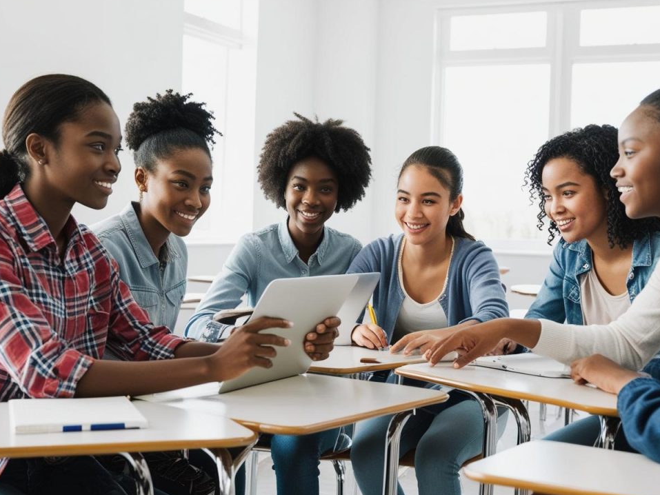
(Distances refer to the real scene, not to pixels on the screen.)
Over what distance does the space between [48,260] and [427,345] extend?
3.50 ft

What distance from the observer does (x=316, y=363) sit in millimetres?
2124

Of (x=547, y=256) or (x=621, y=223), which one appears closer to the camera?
(x=621, y=223)

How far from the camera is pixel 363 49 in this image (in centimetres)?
823

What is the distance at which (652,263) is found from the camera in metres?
2.24

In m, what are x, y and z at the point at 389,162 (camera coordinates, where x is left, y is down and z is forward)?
(-0.61, -0.88, 8.45)

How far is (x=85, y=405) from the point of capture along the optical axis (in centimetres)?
145

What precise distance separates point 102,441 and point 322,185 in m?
1.69

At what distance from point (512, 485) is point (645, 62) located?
24.0 feet

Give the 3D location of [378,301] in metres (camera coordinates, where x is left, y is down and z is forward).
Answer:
(-0.16, 0.18, 2.73)

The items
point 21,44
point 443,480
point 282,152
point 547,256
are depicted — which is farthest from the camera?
point 547,256

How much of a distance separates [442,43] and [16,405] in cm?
754

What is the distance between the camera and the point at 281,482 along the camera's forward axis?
2.11m

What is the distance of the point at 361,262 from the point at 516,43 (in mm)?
5980

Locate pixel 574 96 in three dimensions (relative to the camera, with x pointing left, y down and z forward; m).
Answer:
(-2.35, -1.45, 7.86)

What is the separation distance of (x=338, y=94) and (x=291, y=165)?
18.0 ft

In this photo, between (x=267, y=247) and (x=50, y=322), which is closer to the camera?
(x=50, y=322)

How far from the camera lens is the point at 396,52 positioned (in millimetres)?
8396

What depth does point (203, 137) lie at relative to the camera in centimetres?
255

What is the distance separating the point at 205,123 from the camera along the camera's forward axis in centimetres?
258

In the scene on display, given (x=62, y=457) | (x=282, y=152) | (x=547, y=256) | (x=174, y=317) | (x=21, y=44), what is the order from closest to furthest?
(x=62, y=457), (x=174, y=317), (x=282, y=152), (x=21, y=44), (x=547, y=256)

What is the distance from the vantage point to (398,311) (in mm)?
2672
